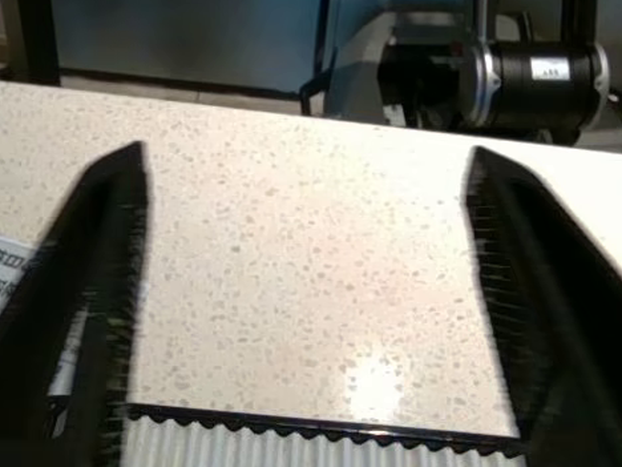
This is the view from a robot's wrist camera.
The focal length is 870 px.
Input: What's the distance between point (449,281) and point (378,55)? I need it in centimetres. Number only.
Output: 125
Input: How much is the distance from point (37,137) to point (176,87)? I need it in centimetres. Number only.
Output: 145
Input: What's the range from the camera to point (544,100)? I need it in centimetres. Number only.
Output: 121
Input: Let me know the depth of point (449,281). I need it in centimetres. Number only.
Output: 41
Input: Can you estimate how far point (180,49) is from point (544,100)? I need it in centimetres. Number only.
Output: 89
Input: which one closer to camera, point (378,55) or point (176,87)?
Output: point (378,55)
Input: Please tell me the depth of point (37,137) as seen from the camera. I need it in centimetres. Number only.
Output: 45
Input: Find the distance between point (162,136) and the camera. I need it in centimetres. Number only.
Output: 46
